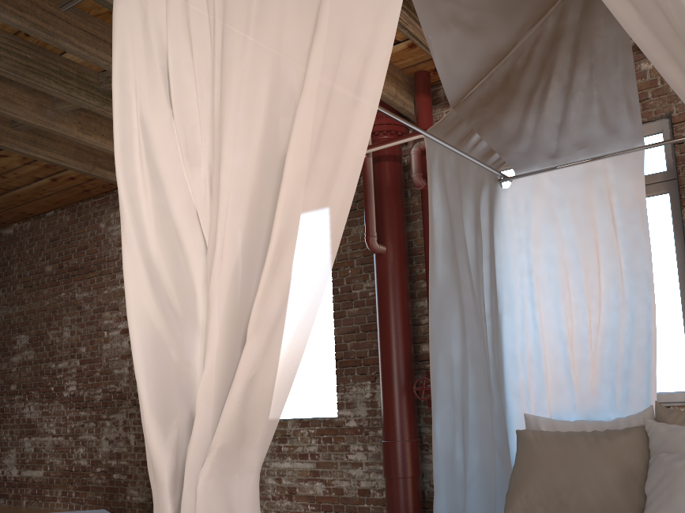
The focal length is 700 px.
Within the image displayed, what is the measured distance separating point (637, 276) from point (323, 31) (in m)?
2.29

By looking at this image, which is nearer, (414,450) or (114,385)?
(414,450)

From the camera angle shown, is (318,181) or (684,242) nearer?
(318,181)

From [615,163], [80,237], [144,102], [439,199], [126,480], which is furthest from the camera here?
[80,237]

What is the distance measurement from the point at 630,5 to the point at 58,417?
795 centimetres

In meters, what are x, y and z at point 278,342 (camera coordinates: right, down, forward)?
(-0.12, 0.17, 1.35)

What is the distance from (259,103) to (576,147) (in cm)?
220

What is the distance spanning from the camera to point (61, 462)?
767 cm

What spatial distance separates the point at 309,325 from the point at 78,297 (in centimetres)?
706

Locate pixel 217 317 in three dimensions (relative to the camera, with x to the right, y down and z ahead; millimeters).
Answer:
(-241, 119, 1364)

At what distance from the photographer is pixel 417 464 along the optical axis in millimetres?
4793

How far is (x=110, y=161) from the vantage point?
6.58 metres

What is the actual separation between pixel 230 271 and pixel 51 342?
24.4 ft

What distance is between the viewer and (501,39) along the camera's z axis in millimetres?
2675

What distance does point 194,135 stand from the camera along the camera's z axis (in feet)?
5.12

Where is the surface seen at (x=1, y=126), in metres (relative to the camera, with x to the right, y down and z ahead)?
(-2.72, -1.03, 5.82)

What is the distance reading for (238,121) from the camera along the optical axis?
1.39m

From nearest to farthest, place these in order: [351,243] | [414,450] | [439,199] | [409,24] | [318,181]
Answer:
[318,181] < [439,199] < [409,24] < [414,450] < [351,243]

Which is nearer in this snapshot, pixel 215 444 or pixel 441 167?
pixel 215 444

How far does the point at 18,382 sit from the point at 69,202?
7.35 feet

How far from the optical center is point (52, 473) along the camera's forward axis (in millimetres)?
7747

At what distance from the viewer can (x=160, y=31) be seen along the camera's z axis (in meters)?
1.62

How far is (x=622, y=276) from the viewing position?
306 centimetres
